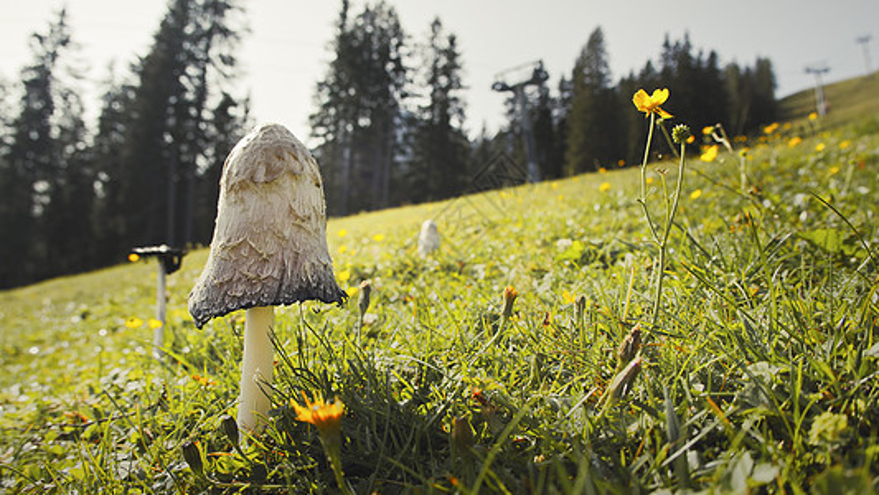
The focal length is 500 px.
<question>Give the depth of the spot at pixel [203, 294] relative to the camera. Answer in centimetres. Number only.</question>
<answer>42.2</answer>
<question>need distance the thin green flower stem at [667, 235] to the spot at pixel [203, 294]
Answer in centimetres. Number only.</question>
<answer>37.1</answer>
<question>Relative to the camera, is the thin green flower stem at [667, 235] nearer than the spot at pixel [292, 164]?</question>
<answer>Yes</answer>
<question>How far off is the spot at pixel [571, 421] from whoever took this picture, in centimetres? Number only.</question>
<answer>36.1</answer>
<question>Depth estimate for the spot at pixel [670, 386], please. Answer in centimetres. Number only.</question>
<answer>36.6</answer>
